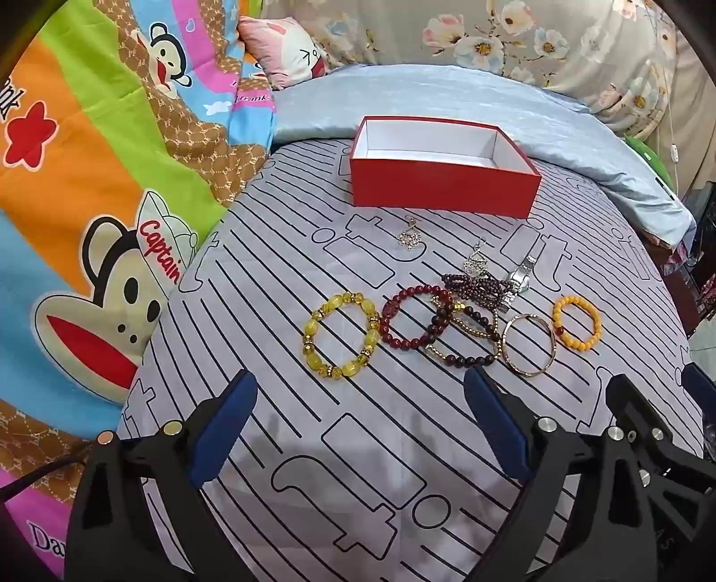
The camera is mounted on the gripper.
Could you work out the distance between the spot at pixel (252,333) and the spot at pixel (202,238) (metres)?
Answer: 0.179 metres
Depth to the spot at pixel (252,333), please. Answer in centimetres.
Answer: 22.8 centimetres
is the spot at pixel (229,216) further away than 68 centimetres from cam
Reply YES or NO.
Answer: NO
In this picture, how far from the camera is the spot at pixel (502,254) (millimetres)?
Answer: 266 millimetres
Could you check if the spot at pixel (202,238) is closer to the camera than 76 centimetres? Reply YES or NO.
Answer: YES
